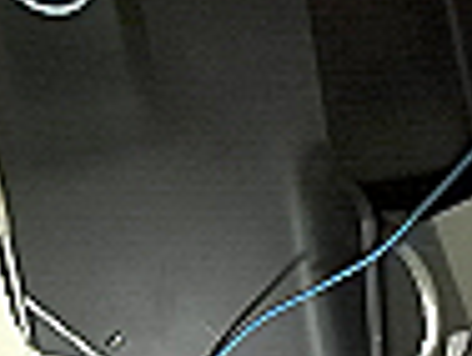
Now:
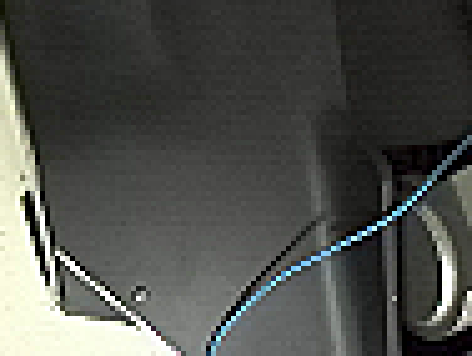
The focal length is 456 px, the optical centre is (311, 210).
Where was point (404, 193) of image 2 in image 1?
[385, 232]
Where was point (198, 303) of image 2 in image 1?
[175, 348]
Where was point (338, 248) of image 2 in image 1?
[322, 288]
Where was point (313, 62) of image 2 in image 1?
[293, 100]
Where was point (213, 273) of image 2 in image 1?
[191, 317]
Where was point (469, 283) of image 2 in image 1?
[452, 326]
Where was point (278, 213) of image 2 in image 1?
[258, 253]
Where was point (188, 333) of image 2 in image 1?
out of view
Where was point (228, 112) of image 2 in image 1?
[206, 152]
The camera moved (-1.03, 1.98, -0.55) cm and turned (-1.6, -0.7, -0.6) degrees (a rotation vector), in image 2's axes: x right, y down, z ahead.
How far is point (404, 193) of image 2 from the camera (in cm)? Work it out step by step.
Same point in image 1: (385, 232)
Lens distortion: small
With the camera's turn undone = (385, 232) rotated by (1.6, 0.7, 0.6) degrees = (390, 220)
Parallax in y = 220 − 193 = 27 px
Pixels from centre = 220 − 210 = 10 px
Depth = (focal length × move down − pixels from centre × move ahead) / parallax = (456 × 1.98 − 10 × (-0.55)) / 27 = (902.88 − (-5.5)) / 27 = 908.38 / 27 = 33.6 cm
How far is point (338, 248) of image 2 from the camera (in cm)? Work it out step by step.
Same point in image 1: (322, 288)
Lens distortion: small
With the camera's turn undone = (322, 288) rotated by (1.6, 0.7, 0.6) degrees = (327, 275)
Parallax in y = 275 − 248 = 27 px
Pixels from centre = 275 − 210 = 65 px
Depth = (focal length × move down − pixels from centre × move ahead) / parallax = (456 × 1.98 − 65 × (-0.55)) / 27 = (902.88 − (-35.75)) / 27 = 938.63 / 27 = 34.8 cm
